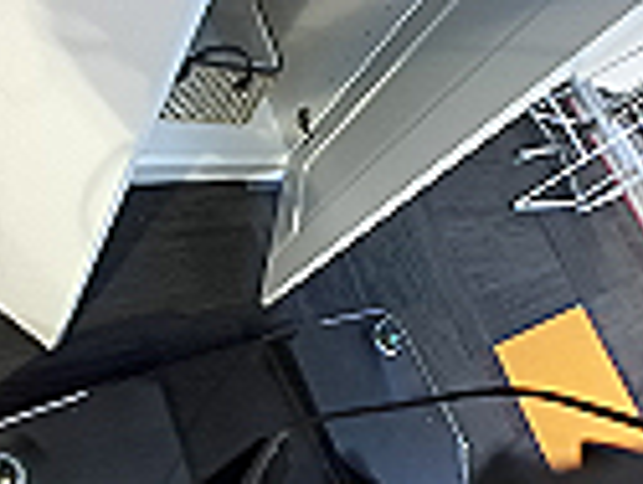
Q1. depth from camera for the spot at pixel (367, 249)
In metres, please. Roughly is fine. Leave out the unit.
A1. 1.27

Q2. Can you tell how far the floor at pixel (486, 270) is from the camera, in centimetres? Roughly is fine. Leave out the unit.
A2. 151

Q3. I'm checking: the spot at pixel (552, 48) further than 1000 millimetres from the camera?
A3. no

